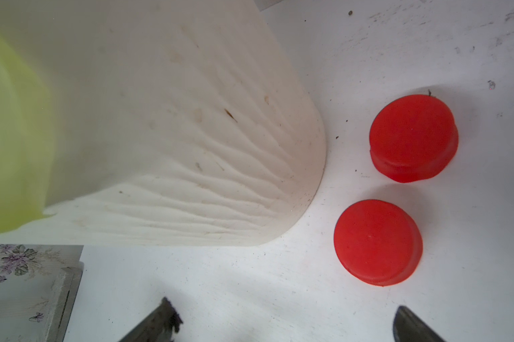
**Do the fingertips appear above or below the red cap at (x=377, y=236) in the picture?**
below

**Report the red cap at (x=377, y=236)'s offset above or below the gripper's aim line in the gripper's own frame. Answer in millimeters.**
down 27

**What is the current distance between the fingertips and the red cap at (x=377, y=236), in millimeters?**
121

